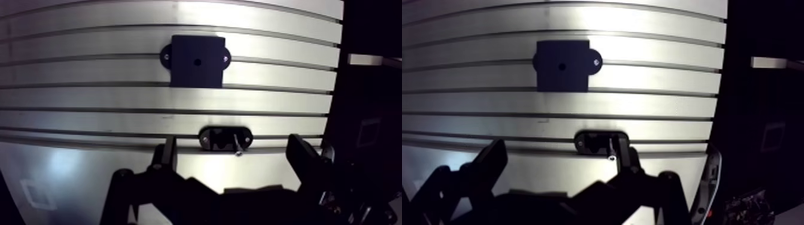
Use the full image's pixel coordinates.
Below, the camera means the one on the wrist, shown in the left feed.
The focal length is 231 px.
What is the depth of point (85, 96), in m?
0.397
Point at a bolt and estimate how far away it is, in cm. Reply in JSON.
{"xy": [238, 153], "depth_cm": 42.7}
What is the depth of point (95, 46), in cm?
36.5
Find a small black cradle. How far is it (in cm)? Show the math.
Position in the image: (215, 137)
Edges: (198, 138), (253, 138)
Span in the image = 253 - 198 = 55 px
Physical span ≈ 10.5 cm
Depth = focal length × physical span / span in the image = 231 × 10.5 / 55 = 44.1 cm
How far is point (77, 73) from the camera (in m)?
0.380
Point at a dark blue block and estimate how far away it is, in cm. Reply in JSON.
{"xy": [197, 75], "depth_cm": 32.2}
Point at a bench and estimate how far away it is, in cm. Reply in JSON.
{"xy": [90, 99], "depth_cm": 39.9}
